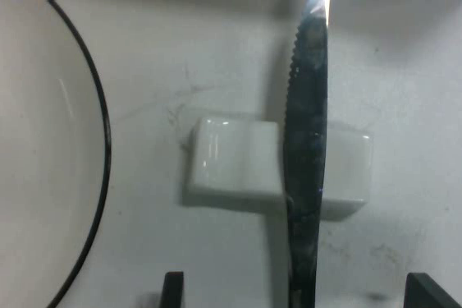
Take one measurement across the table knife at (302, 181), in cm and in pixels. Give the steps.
Physical size ≈ 1.5 cm
Opposite edges: (284, 181), (324, 182)
Size in pixels = sqrt((324 - 284)^2 + (182 - 181)^2) = 40 px
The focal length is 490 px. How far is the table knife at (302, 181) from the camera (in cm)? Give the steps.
Distance from the camera = focal length * physical size / size in pixels = 490 * 1.5 / 40 = 18.4 cm
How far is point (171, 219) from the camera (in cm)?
20.8
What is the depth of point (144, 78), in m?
0.22
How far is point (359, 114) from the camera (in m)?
0.22
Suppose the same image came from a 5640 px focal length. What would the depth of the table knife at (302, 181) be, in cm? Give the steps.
Distance from the camera = focal length * physical size / size in pixels = 5640 * 1.5 / 40 = 211.5 cm
